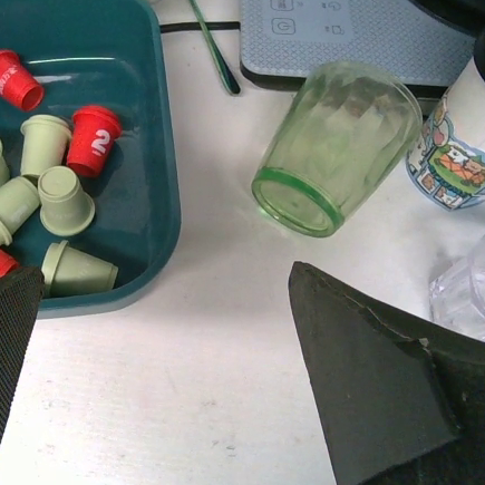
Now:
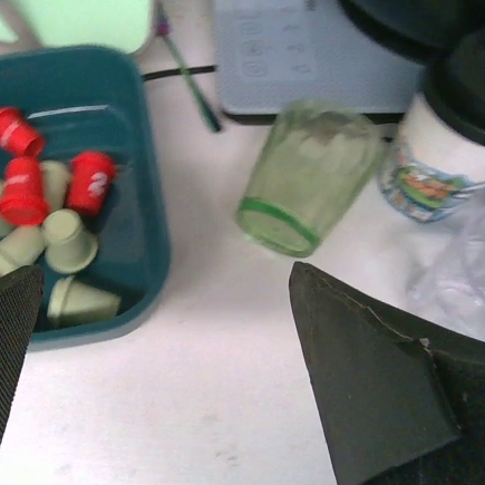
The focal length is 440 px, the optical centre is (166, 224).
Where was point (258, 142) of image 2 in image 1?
[281, 108]
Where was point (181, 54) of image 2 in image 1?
[200, 6]
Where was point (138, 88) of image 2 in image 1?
[153, 39]
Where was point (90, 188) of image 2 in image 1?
[92, 147]
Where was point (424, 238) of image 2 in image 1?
[451, 226]
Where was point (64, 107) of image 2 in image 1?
[68, 55]
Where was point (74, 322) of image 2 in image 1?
[66, 292]
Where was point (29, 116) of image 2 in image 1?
[28, 62]
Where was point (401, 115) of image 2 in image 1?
[445, 88]
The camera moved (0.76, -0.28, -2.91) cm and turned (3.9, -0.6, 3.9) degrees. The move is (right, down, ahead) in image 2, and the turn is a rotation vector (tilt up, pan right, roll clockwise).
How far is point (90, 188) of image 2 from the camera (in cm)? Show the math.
In image 1: (92, 147)
Lens distortion: small
Without the rotation = (92, 147) rotated by (-3.9, 0.6, -3.9) degrees = (93, 183)
Shift in y = 183 - 188 = -5 px, too small to triangulate
Depth ≈ 33.6 cm
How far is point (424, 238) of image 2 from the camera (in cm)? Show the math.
In image 1: (451, 226)
Lens distortion: small
Without the rotation = (451, 226) rotated by (-3.9, 0.6, -3.9) degrees = (458, 236)
Shift in x = 458 - 424 = 34 px
Pixels from centre = 458 - 166 = 292 px
Depth = (focal length · move right - pixels from centre · move ahead) / shift = (440 · 0.76 - 292 · (-2.91)) / 34 = (334.4 - (-849.72)) / 34 = 1184.12 / 34 = 34.8 cm
